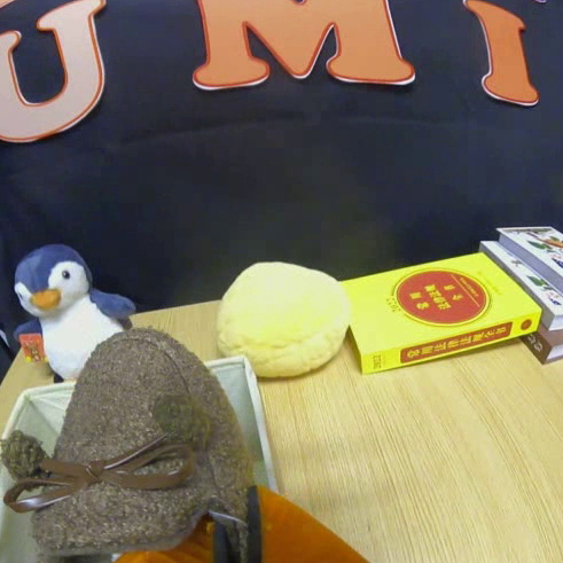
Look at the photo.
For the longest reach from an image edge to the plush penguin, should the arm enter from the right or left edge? Right
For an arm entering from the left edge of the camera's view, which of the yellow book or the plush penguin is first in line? The plush penguin
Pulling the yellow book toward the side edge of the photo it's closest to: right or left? Right
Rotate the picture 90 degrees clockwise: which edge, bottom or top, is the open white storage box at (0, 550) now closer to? Top
